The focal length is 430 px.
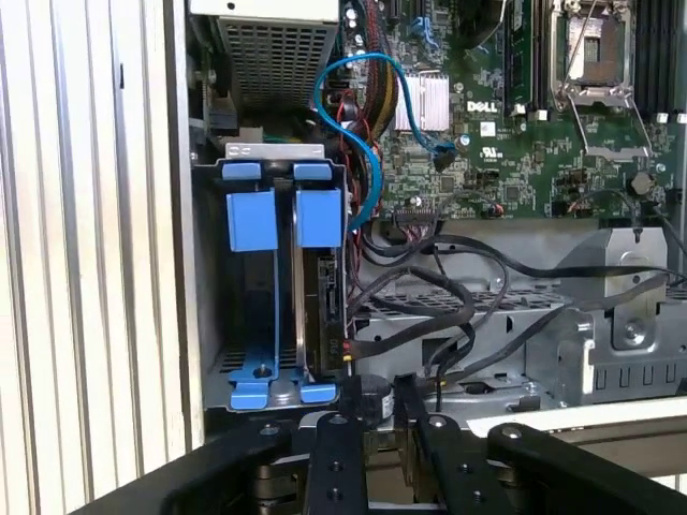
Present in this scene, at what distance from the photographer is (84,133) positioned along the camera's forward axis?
0.32 metres

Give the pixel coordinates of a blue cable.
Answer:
[375,177]

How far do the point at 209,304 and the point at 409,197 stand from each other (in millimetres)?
179

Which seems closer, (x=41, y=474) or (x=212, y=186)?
(x=212, y=186)

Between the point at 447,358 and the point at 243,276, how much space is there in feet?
0.55

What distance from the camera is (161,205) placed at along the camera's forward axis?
1.083ft

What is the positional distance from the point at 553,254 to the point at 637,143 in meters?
0.12

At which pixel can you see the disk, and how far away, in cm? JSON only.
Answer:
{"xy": [325, 311], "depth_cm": 20.4}

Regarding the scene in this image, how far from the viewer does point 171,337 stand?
337 mm

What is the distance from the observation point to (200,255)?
19.5cm

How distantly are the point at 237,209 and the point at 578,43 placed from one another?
33.5 cm

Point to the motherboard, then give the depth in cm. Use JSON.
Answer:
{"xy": [536, 119], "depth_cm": 34.1}

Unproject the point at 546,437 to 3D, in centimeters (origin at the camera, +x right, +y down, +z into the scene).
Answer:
(4.9, 4.2, 10.1)

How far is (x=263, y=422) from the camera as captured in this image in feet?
0.35

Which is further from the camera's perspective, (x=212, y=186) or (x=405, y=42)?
(x=405, y=42)

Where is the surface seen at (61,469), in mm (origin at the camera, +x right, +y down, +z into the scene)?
(-218, 160, 326)

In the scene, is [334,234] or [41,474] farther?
[41,474]

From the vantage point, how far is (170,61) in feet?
0.56

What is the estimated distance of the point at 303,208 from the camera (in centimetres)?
19.3

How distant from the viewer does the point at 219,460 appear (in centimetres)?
9.3
